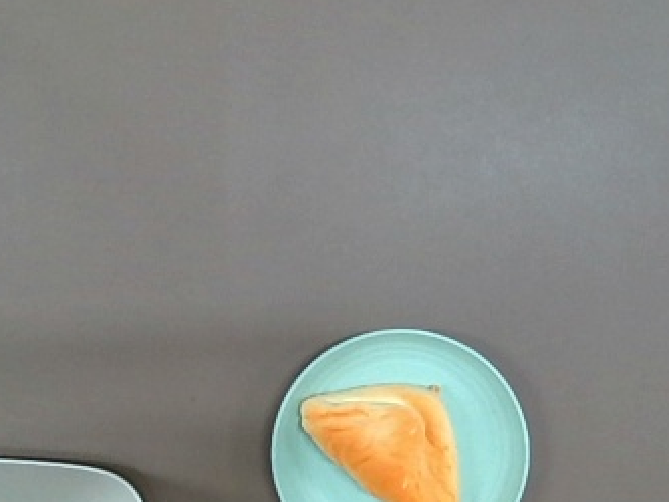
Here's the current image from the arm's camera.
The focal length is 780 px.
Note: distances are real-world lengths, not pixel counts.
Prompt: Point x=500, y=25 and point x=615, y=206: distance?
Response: 16.5 cm

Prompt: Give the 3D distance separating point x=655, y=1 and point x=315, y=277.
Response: 33.6 cm

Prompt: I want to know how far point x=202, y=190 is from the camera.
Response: 61.6 cm

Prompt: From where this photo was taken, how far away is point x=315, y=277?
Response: 61.4 cm

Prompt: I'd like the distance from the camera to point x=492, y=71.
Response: 60.2 cm

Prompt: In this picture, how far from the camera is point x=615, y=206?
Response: 60.0 cm

